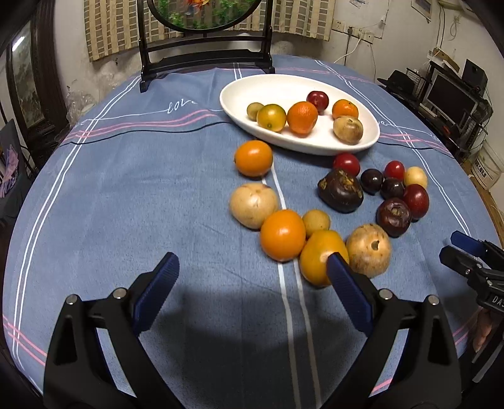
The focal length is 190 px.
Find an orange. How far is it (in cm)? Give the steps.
Location: (282, 235)
Edge pixels: (275, 212), (290, 259)
Size in the image = √((290 − 275)² + (259 − 212)²) = 49 px
True size ≈ 3.6 cm
Distance = focal length × true size / size in the image = 190 × 3.6 / 49 = 14.0 cm
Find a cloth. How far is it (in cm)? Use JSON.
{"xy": [233, 334], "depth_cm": 10.8}
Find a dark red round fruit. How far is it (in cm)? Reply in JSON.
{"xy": [345, 161], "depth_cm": 19.2}
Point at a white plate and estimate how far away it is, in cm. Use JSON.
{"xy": [282, 90], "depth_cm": 33.2}
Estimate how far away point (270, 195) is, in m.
0.157
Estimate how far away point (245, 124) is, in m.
0.208
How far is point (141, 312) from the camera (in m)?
0.061
